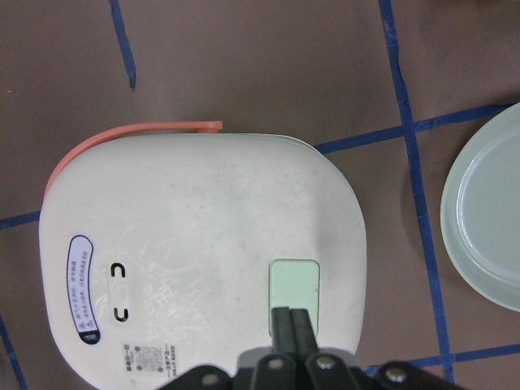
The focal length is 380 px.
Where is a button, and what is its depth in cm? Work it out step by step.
Pixel: (294, 282)
Endpoints: (268, 297), (318, 297)
Span in pixels = 318 - 268 = 50 px
Actual span ≈ 2.6 cm
Depth = focal length × actual span / span in pixels = 380 × 2.6 / 50 = 19.8 cm
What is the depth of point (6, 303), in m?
0.431
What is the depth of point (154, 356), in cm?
20.7
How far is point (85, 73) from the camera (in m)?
0.371
